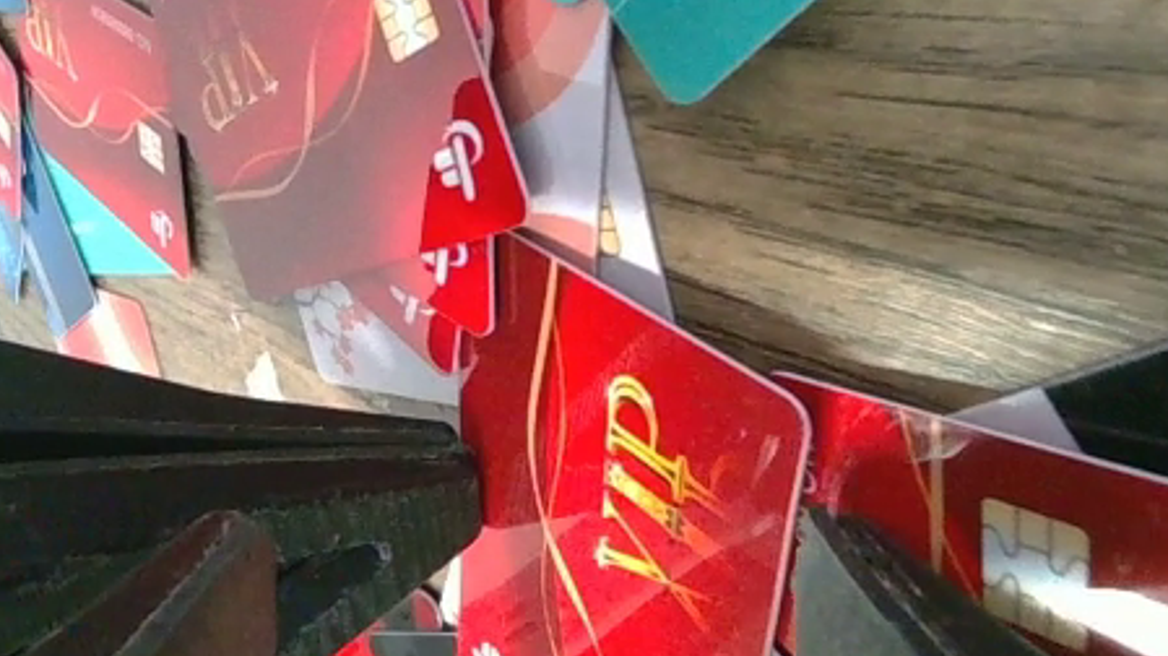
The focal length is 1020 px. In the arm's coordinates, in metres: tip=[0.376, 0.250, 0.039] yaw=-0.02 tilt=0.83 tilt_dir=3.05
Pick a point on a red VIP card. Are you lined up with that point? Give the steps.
Red VIP card: pixel (638, 454)
Spot straight below the gripper: (687, 476)
Error right in the image: about -0.007 m
Error up in the image: about -0.001 m
Image right, in the arm's axes = (cos(yaw), sin(yaw)) = (cos(-0.02), sin(-0.02)) = (1.000, -0.020)
Image up, in the arm's axes = (-sin(yaw), cos(yaw)) = (0.020, 1.000)
Move = error right * image right + error up * image up = -0.007 * (1.000, -0.020) + (-0.001) * (0.020, 1.000) = (-0.007, -0.001) m
New position = tip + move = (0.376, 0.250) + (-0.007, -0.001) = (0.369, 0.249) m
Length of the move = sqrt((-0.007)^2 + (-0.001)^2) = 0.007 m
Lined up (within 0.02 m)? 0.007 < 0.02, so yes
